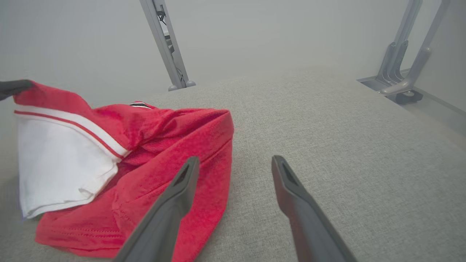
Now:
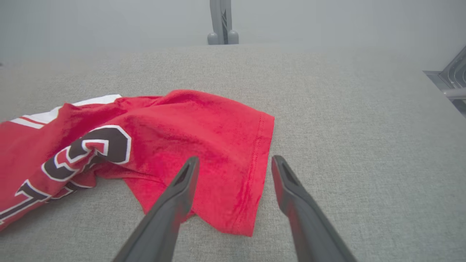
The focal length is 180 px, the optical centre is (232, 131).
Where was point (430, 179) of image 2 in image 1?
[361, 149]
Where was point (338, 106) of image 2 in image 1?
[271, 112]
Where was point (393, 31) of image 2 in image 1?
[322, 55]
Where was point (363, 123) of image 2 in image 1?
[294, 119]
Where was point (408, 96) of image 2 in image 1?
[329, 92]
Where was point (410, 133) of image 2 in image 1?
[335, 118]
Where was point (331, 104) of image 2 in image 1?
[265, 112]
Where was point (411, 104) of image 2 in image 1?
[333, 97]
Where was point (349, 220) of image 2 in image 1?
hidden
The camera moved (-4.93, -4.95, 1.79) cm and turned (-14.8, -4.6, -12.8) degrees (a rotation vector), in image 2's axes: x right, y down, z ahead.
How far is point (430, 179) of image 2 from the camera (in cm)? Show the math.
In image 1: (361, 149)
Lens distortion: too large to triangulate
Depth by eye ≈ 18.9 cm
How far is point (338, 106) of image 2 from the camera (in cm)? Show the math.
In image 1: (271, 112)
Lens distortion: small
With the camera's turn undone = (271, 112) rotated by (14.8, 4.6, 12.8) degrees = (298, 74)
Parallax in x = 298 − 338 = -40 px
Pixels from centre = 298 − 232 = 66 px
Depth = (focal length × move right − pixels from centre × move ahead) ÷ parallax = (180 × (-4.93) − 66 × 1.79) ÷ (-40) = (-887.4 − 118.14) ÷ (-40) = -1005.54 ÷ (-40) = 25.1 cm
